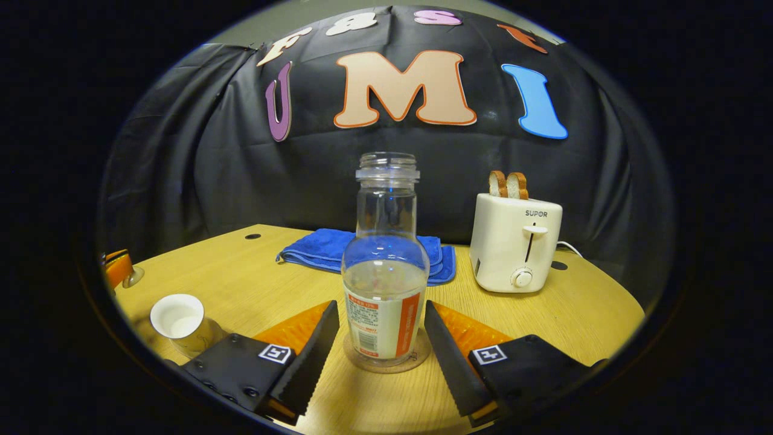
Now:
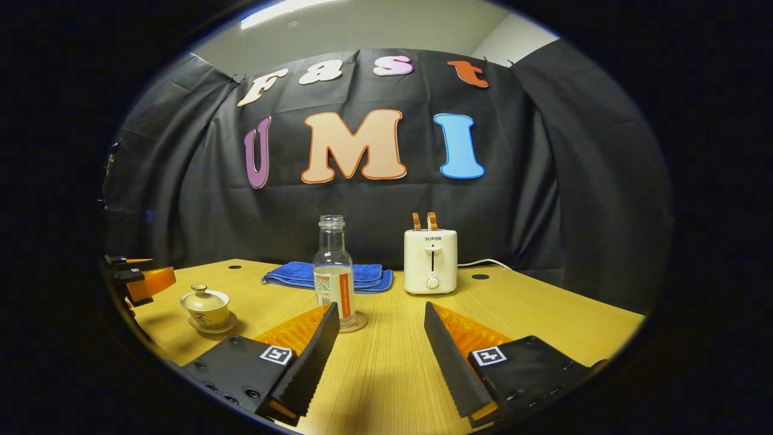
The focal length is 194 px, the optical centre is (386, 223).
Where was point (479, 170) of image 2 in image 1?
[562, 132]
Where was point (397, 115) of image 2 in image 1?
[457, 57]
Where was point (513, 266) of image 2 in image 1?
[584, 253]
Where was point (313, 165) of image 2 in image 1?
[350, 106]
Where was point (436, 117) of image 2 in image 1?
[504, 66]
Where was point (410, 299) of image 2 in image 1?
[483, 298]
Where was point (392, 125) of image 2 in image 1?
[452, 66]
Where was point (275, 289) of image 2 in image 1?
[295, 271]
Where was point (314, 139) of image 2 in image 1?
[350, 78]
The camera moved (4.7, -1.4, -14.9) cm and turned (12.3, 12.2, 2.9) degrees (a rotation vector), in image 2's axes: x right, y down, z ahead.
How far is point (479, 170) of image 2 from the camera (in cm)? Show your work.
Same point in image 1: (562, 132)
Lens distortion: too large to triangulate
Estimated depth ≈ 54.4 cm
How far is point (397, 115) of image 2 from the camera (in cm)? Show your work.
Same point in image 1: (457, 57)
Lens distortion: too large to triangulate
Estimated depth ≈ 54.6 cm
